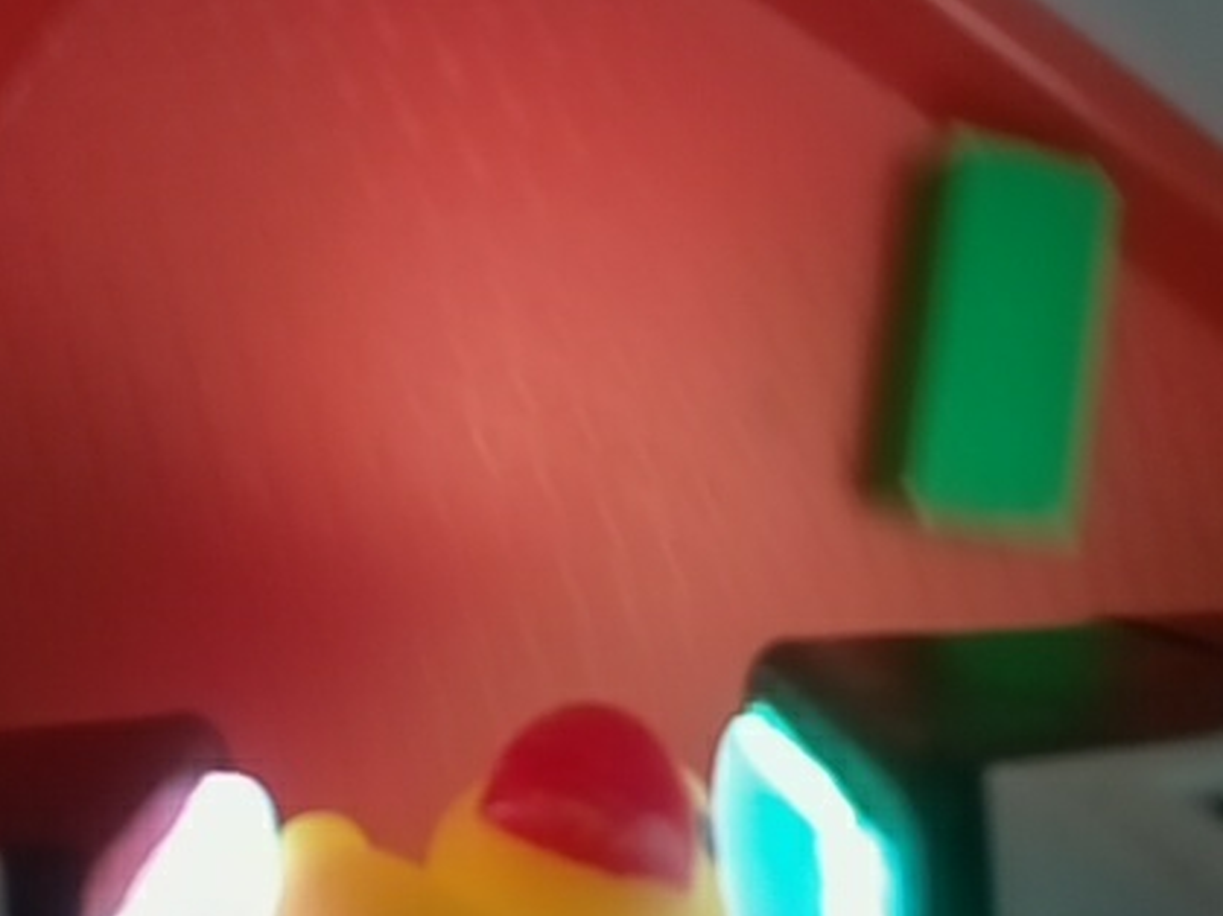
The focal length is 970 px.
How far is the green block at (999, 366) from me, looking through this camera (meters)?
Answer: 0.145 m
How much does the green block at (999, 366) measure along its longest side (meters)?
Answer: 0.060 m
